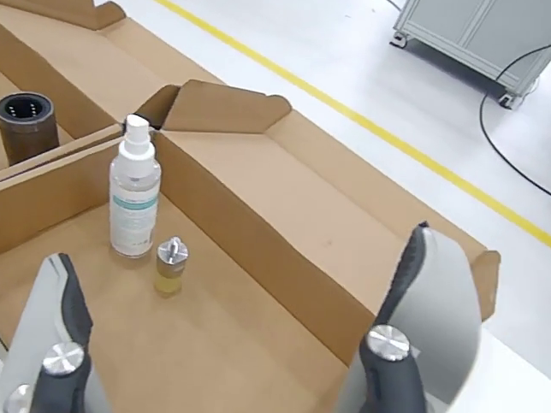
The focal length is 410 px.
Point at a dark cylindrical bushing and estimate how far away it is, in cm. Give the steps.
Position in the image: (26, 117)
Edge pixels: (1, 132), (54, 117)
Span in pixels = sqrt((54 - 1)**2 + (132 - 117)**2) = 55 px
True span ~ 4.8 cm
Depth = focal length * true span / span in pixels = 410 * 4.8 / 55 = 35.8 cm
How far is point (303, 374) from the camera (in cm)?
35.0
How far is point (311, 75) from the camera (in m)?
2.10
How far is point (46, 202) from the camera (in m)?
0.36
